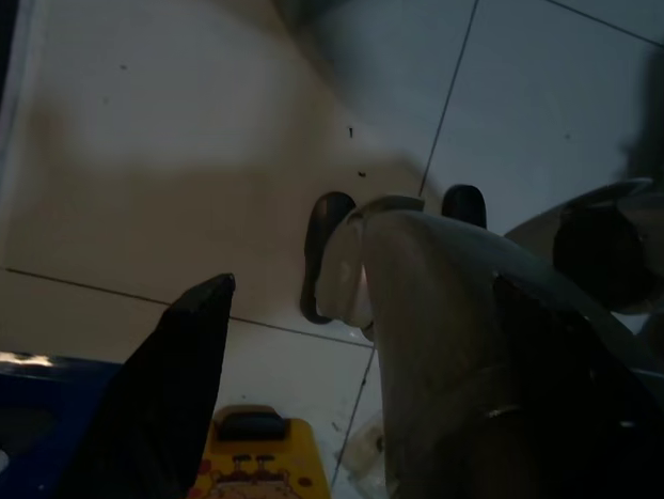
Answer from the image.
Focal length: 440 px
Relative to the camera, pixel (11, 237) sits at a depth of 22.0 in.
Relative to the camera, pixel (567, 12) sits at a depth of 24.4 in.
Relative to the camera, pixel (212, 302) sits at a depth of 3.8 in.
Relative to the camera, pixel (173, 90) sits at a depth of 22.1 in.
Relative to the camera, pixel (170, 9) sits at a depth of 21.5 in.
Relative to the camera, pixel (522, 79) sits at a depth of 24.7 in.
